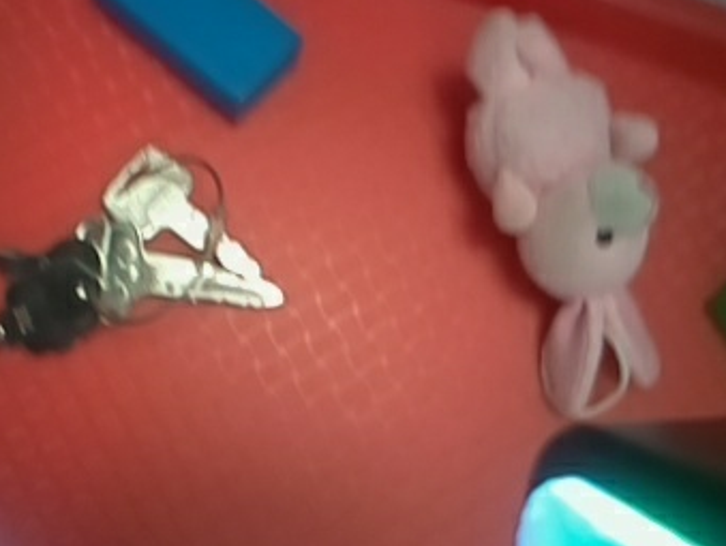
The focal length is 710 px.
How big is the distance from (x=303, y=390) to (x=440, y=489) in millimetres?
50

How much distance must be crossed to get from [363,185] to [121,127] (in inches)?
3.07

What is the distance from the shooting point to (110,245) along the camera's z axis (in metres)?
0.204

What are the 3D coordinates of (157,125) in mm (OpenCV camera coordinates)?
(-64, -46, 216)

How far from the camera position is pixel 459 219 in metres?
0.228

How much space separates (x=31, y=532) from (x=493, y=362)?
0.147 metres

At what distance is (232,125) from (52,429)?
10.7cm

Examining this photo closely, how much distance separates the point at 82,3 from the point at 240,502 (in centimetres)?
16.5

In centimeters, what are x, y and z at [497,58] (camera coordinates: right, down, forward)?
(4.0, -6.3, 21.4)

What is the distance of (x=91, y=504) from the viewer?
7.67 inches

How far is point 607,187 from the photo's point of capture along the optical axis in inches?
8.08

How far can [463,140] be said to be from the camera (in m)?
0.233

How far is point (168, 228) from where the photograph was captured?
0.686 ft

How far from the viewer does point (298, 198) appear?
0.220 metres

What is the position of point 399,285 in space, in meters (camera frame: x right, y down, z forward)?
(0.011, 0.004, 0.222)

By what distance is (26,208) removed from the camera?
0.672 feet

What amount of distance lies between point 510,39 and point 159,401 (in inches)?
5.91

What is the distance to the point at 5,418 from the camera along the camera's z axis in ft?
0.637
